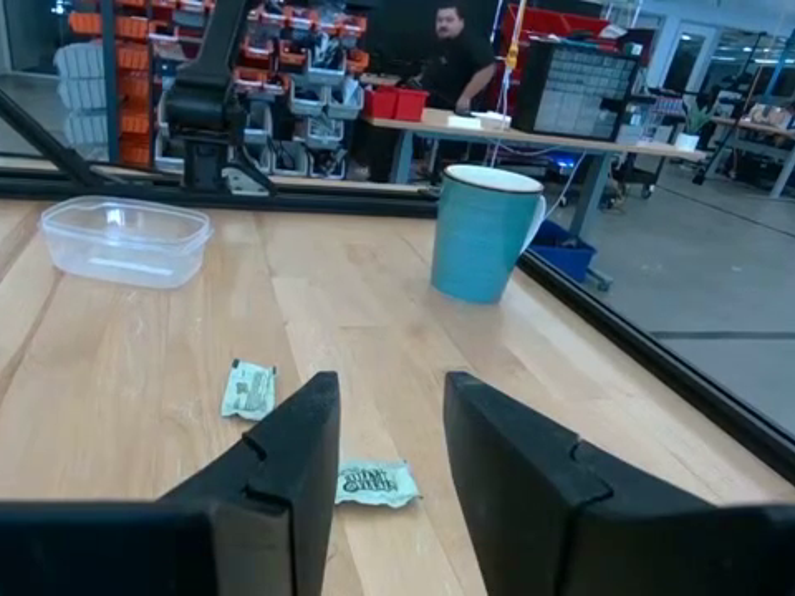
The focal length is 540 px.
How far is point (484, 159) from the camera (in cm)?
275.2
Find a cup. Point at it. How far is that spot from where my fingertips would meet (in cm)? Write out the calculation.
Where the fingertips would meet: at (389, 392), depth ≈ 10.9 cm
Cup: at (491, 206), depth ≈ 48.6 cm
Forward = object depth - fingertip depth = 48.6 - 10.9 = 37.7 cm
Right of the fingertips ≈ 12.9 cm
Down from the fingertips ≈ -10.4 cm
Total distance = sqrt(forward^2 + right^2 + down^2) = sqrt(37.7^2 + 12.9^2 + (-10.4)^2) = 41.2 cm
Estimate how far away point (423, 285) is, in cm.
56.9
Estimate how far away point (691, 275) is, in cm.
320.2
